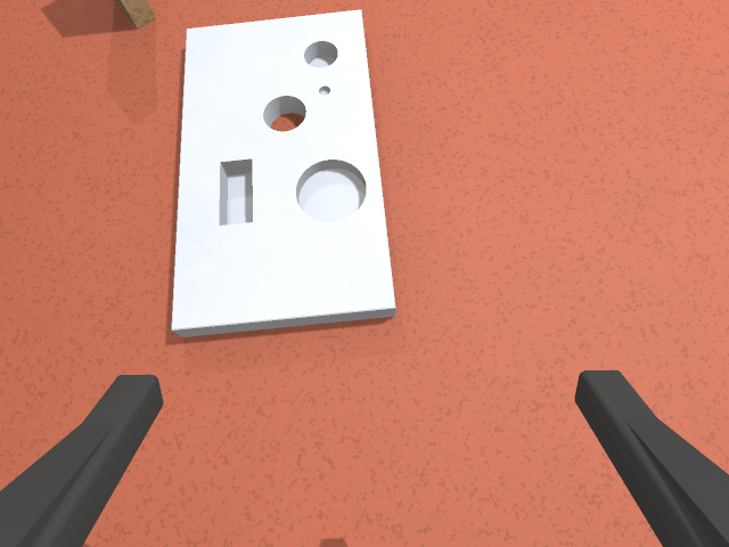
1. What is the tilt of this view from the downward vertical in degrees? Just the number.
20
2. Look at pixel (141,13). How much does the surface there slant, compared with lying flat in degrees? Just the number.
90
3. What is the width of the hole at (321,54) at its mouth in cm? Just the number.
2
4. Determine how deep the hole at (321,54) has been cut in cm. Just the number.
1
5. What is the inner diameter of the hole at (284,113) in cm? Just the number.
2
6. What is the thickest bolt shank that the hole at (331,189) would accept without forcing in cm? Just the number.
4
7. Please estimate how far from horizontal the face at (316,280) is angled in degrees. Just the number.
0
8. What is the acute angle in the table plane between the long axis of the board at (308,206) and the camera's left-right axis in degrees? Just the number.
85
